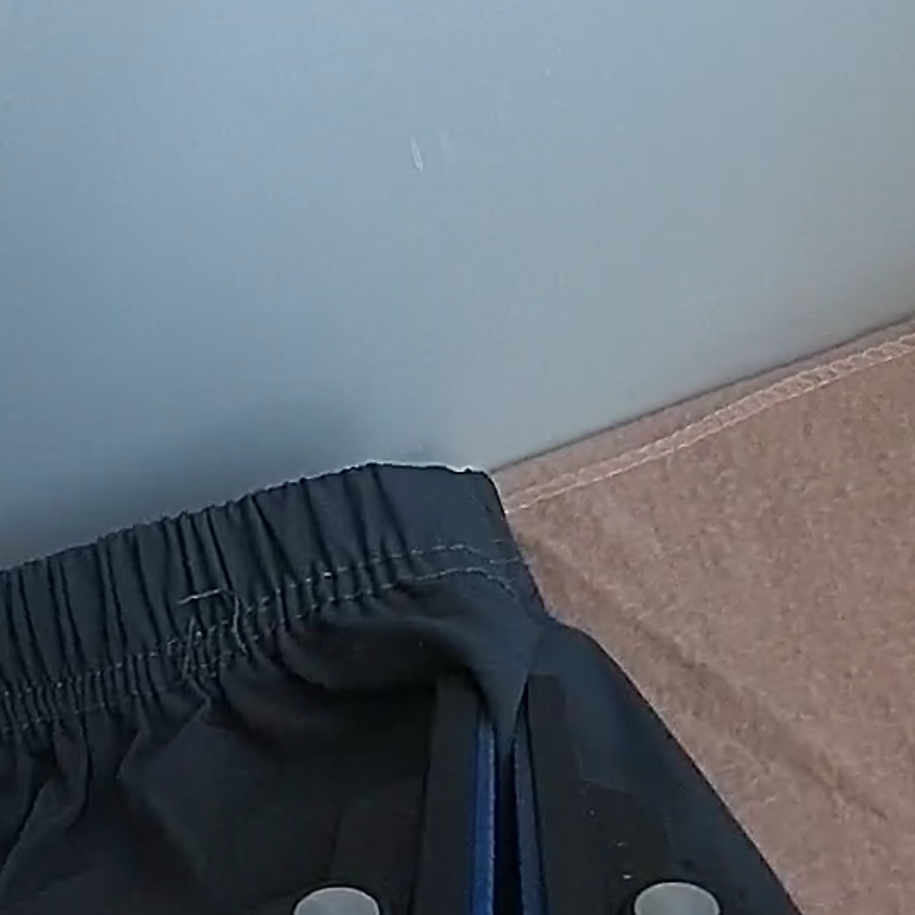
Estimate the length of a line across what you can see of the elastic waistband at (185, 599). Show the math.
Actual size ≈ 3.0 cm
Opposite edges: (166, 518), (204, 675)
Apparent size = sqrt((204 - 166)^2 + (675 - 518)^2) = 162 px
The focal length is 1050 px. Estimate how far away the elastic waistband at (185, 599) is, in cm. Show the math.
Depth = focal length * actual size / apparent size = 1050 * 3.0 / 162 = 19.4 cm
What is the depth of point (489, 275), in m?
0.209
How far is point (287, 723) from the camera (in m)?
0.180
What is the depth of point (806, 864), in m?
0.179
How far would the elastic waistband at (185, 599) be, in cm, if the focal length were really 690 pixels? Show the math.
Depth = focal length * actual size / apparent size = 690 * 3.0 / 162 = 12.8 cm
